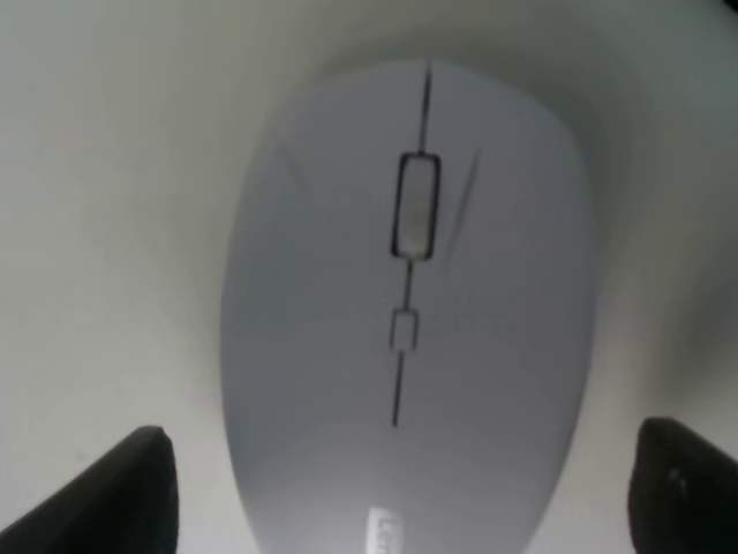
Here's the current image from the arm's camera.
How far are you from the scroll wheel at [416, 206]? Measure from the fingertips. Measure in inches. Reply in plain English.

From the fingertips, the distance to the scroll wheel at [416, 206] comes to 1.7 in.

